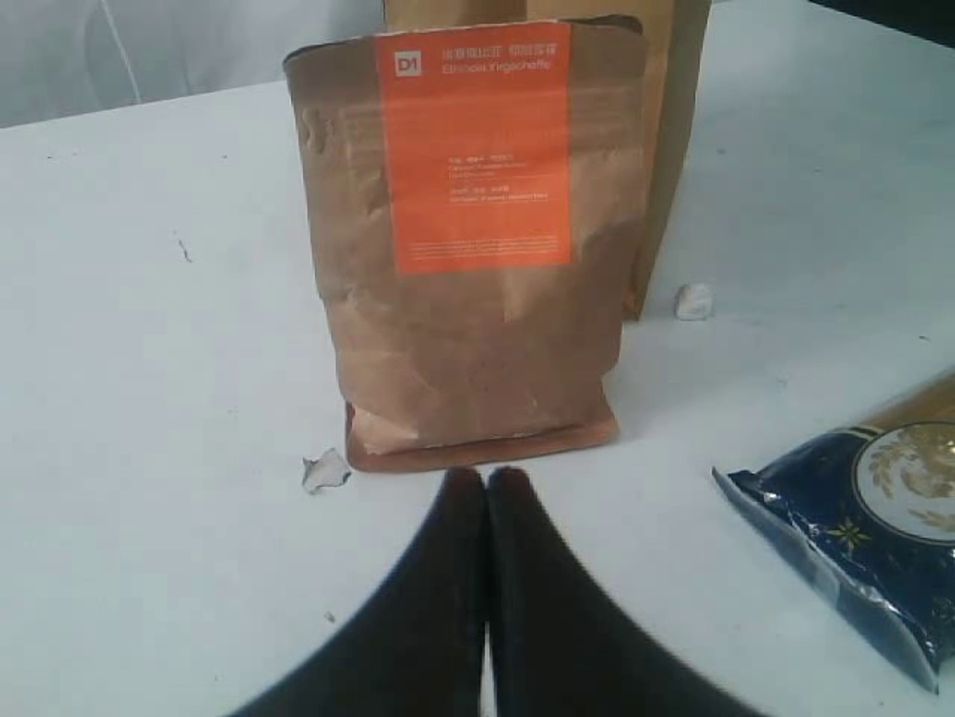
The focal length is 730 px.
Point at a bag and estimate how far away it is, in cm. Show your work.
Position in the image: (472, 156)
Endpoints: (316, 261), (639, 225)
Apparent span = sqrt((639 - 316)^2 + (261 - 225)^2) = 325 px
Actual span: about 11.6 cm
Distance = focal length * actual span / apparent span = 730 * 11.6 / 325 = 26.1 cm
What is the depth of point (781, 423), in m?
0.335
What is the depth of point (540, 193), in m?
0.252
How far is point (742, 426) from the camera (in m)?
0.334
